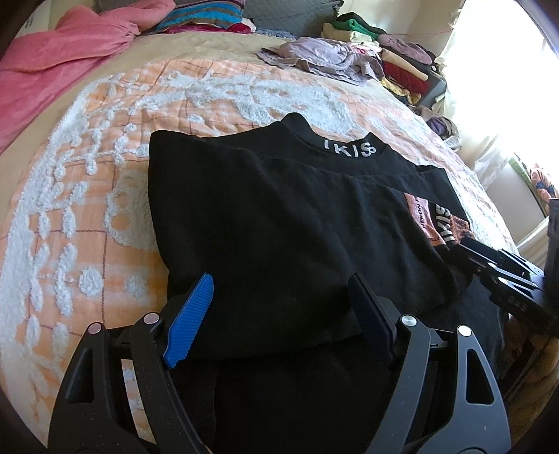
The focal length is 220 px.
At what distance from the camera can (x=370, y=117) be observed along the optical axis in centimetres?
38.1

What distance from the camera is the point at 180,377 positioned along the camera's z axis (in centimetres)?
7.9

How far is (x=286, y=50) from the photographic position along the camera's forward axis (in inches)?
20.51

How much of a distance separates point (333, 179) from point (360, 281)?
99 millimetres

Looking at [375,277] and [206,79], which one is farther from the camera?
[206,79]

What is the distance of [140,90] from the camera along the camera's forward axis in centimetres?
24.3

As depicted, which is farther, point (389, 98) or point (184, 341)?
point (389, 98)

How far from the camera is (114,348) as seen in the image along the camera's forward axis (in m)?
0.05

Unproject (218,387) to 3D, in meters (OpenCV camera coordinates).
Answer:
(-0.030, 0.081, 0.079)

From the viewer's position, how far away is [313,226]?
12.8 centimetres

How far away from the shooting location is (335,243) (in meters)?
0.13

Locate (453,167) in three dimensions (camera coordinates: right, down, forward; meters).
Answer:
(0.450, -0.143, 0.407)

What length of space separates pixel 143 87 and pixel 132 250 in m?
0.30

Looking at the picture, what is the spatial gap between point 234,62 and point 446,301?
532 millimetres

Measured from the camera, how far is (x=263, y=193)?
13.3 cm

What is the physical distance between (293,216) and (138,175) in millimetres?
132

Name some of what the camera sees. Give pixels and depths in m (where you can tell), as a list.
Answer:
- bright window (507, 87)
- lilac garment (314, 58): 0.535 m
- pink blanket (52, 70)
- black shirt (280, 217): 0.127 m

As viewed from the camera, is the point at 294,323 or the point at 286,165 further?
the point at 286,165
